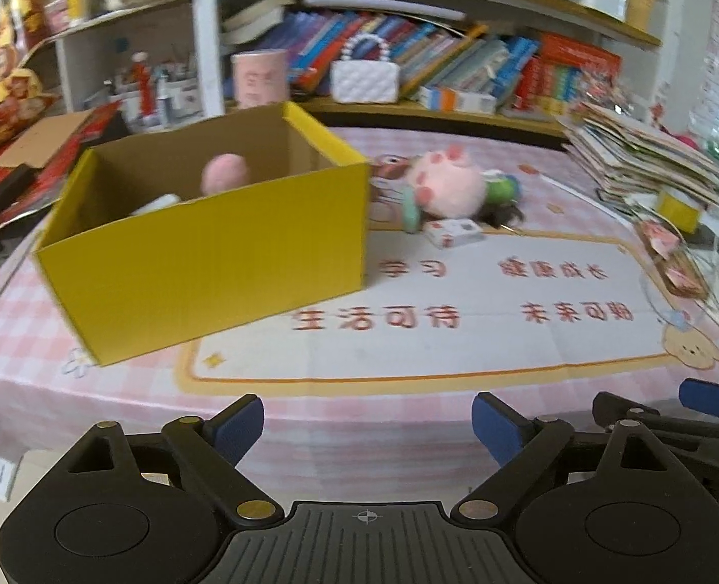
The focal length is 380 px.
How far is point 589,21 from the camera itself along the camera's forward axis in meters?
0.551

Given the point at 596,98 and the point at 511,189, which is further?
the point at 596,98

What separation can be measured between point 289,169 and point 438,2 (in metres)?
0.545

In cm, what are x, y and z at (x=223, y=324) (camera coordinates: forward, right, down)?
(28.4, -10.7, 2.5)

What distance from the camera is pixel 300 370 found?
0.265m

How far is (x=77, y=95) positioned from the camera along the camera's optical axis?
0.644 meters

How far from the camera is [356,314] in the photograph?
308 millimetres

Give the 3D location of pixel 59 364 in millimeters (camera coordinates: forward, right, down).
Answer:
(250, -262, 60)

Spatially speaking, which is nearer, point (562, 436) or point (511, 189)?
point (562, 436)

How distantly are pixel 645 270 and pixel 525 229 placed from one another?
0.174m

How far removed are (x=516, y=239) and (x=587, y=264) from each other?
0.298ft

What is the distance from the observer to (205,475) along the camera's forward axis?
6.8 centimetres

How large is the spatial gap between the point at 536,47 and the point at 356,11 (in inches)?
14.86

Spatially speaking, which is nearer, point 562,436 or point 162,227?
point 562,436

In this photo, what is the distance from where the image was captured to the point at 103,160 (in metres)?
0.331

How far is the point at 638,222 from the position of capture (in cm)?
44.7

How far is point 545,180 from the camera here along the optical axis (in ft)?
1.795

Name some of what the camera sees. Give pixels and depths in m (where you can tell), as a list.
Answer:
- pink plush pig [447,183]: 0.379 m
- pink checked tablecloth [23,323]
- yellow cardboard box [206,256]: 0.240 m
